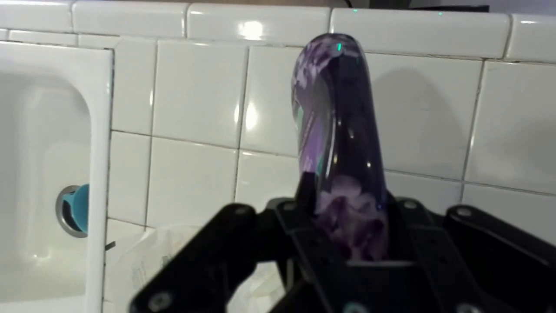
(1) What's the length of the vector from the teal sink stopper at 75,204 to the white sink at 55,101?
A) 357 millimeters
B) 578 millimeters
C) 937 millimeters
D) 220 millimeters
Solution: D)
